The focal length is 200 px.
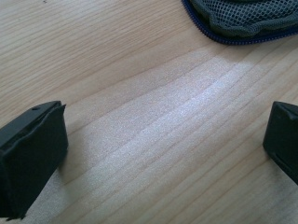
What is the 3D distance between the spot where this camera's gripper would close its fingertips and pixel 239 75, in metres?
0.045

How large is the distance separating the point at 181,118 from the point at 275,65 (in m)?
0.065

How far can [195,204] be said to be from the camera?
87 millimetres

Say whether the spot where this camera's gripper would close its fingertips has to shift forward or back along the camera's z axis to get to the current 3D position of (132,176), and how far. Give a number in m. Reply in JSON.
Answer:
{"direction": "back", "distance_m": 0.019}

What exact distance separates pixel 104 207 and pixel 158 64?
7.8 centimetres

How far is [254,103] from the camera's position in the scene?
105 millimetres

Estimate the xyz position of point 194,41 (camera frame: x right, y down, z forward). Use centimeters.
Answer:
(2.7, -4.2, 12.1)

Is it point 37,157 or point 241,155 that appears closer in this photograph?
point 37,157

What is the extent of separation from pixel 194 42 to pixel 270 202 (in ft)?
0.301

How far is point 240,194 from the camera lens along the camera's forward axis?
0.290 ft

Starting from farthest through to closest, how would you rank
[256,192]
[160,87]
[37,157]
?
[160,87] > [256,192] > [37,157]

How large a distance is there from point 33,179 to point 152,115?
5.8cm

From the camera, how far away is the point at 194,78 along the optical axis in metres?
0.111

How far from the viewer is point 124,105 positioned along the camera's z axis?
10.5 cm

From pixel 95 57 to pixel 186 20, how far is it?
6.2 cm

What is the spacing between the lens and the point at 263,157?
0.094 metres

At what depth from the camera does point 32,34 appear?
124 millimetres

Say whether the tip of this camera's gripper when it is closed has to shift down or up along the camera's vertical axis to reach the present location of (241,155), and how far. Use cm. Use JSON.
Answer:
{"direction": "down", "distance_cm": 1.9}

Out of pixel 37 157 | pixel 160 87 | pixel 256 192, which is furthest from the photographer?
pixel 160 87

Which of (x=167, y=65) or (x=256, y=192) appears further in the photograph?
(x=167, y=65)

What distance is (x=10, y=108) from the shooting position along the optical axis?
105 millimetres

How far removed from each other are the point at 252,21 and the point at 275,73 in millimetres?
31

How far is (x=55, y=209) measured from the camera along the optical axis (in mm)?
87

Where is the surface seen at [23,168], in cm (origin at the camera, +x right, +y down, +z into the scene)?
(-3.8, 1.7, 6.1)

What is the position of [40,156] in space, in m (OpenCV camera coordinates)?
(-0.037, 0.015, 0.069)

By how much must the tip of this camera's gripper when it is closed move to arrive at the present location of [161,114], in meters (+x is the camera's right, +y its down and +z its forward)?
(-0.006, -0.001, -0.008)

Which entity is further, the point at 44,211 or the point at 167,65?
the point at 167,65
